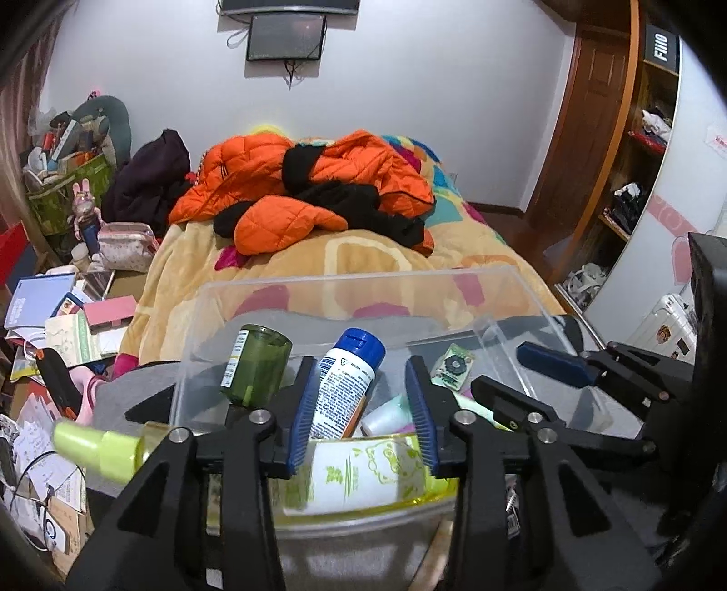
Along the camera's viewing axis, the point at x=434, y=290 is 9 in out.
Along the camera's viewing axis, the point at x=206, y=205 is 22 in out.
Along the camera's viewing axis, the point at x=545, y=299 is 21 in out.
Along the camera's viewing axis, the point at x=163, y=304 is 17 in out.
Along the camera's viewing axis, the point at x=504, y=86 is 55 in out.
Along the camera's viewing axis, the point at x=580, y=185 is 59 in out.
